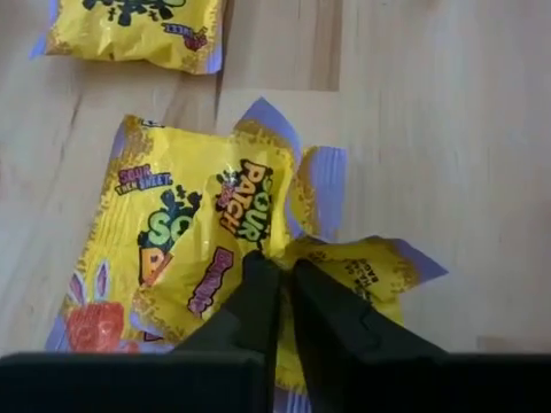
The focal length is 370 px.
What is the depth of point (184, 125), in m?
0.14
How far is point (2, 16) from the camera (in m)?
0.16
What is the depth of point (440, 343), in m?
0.11
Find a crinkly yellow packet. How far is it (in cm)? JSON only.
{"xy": [164, 32], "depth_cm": 13.2}
